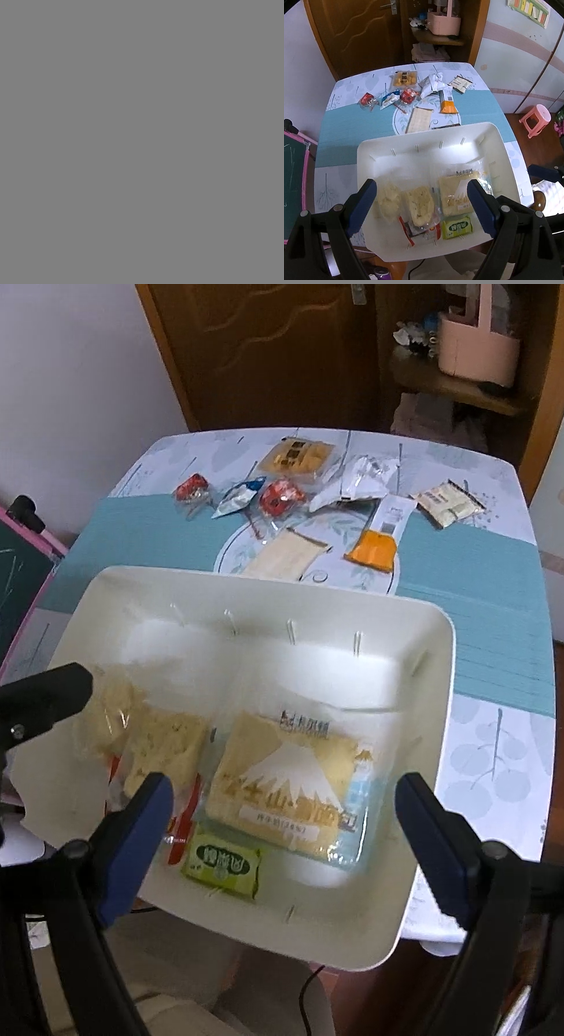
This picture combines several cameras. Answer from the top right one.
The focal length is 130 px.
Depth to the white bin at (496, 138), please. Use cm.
28 centimetres
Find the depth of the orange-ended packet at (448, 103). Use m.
0.40 metres
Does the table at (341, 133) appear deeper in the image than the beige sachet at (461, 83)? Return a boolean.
false
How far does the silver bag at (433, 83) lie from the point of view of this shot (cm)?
39 centimetres
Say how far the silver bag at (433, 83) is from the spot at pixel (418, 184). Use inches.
12 inches
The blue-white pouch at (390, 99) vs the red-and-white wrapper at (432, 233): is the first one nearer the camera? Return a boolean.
false
